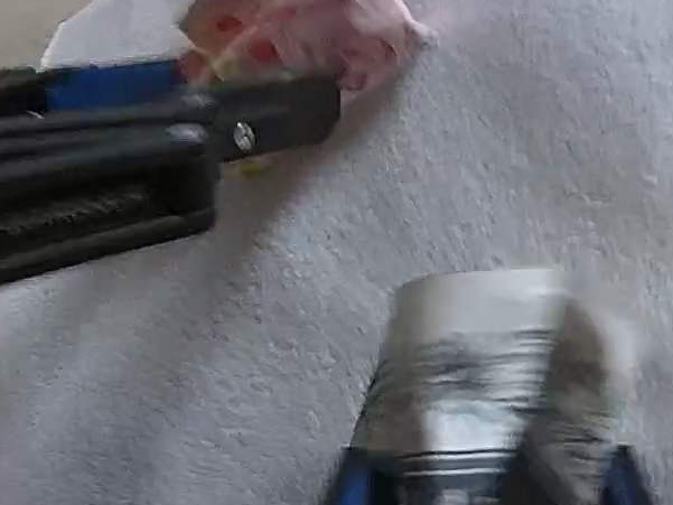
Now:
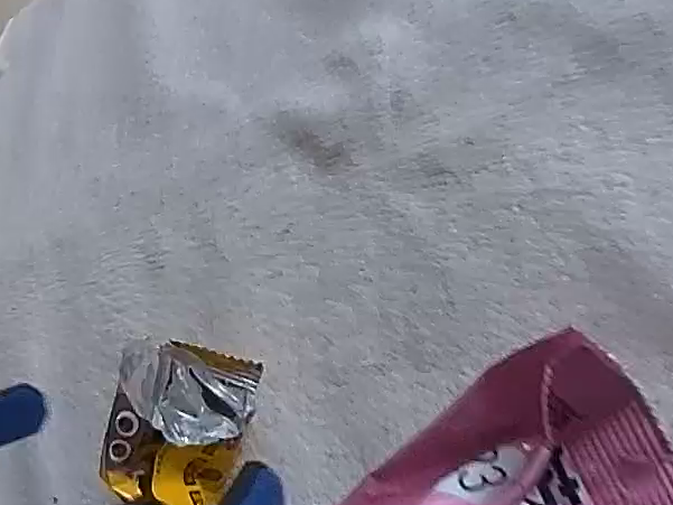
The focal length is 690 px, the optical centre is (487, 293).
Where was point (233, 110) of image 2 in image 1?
hidden
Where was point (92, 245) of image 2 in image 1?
[181, 489]
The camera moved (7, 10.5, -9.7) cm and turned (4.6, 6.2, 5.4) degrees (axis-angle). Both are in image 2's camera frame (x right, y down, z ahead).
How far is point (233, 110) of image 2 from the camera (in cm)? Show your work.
Same point in image 1: hidden, so can't triangulate
Depth ≈ 25.3 cm
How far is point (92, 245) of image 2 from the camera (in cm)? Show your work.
Same point in image 1: (181, 489)
Lens distortion: too large to triangulate
Depth ≈ 26.9 cm
